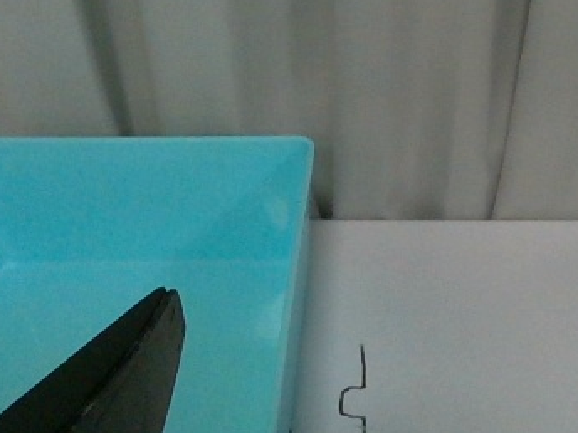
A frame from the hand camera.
the surface at 513,153 camera depth (centimeters) = 48
the surface at 540,304 observed depth (centimeters) = 45
the surface at 12,229 depth (centimeters) = 51
point-to-point distance the surface at 246,202–the surface at 304,212 (centimeters) = 9
Distance (the surface at 513,153, the surface at 540,304) (centimeters) = 11
